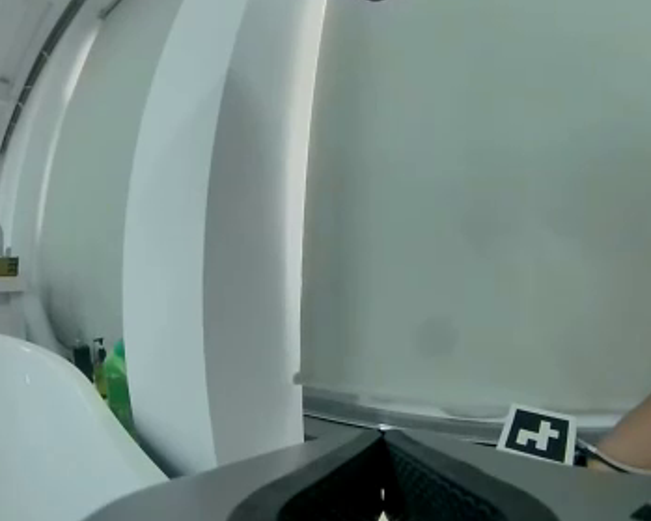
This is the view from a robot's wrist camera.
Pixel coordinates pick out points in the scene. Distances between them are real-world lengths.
What's the distance between the spot at (144, 217) and the spot at (467, 66)? Round it.
52 centimetres
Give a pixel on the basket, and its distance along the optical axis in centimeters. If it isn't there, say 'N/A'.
N/A
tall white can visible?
No
depth of the green bottle at (116, 381)
Round it. If it isn't there, say 'N/A'.
50 centimetres
